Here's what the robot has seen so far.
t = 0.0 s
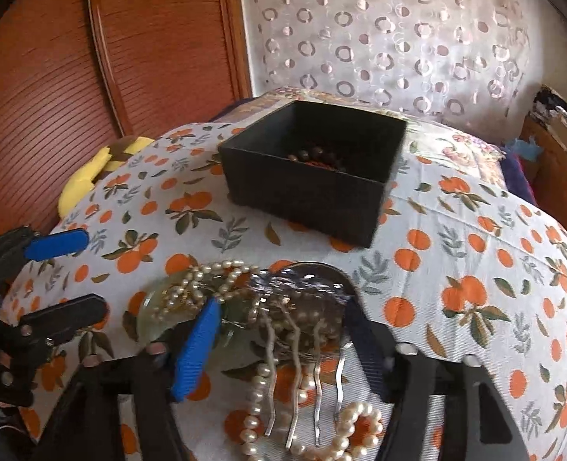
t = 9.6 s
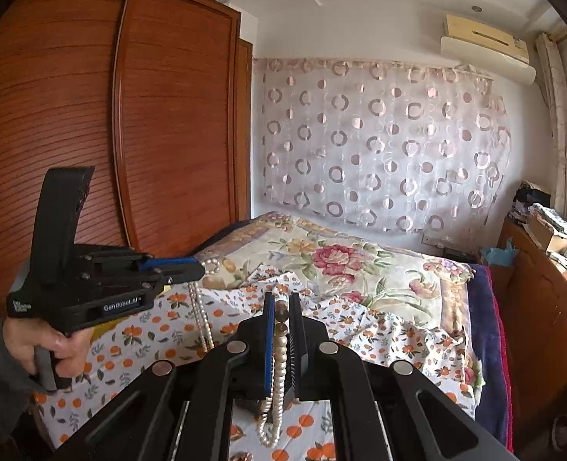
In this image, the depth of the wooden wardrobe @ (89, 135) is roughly 61.8 cm.
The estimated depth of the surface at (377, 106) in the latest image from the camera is 168.8 cm.
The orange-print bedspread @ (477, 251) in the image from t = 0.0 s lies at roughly 15.2 cm from the camera.
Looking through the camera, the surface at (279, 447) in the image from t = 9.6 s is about 21.7 cm away.
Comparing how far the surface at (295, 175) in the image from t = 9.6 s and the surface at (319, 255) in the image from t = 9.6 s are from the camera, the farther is the surface at (295, 175) in the image from t = 9.6 s.
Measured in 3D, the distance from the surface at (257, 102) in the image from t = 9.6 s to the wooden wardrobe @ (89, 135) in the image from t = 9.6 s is 184.7 cm.
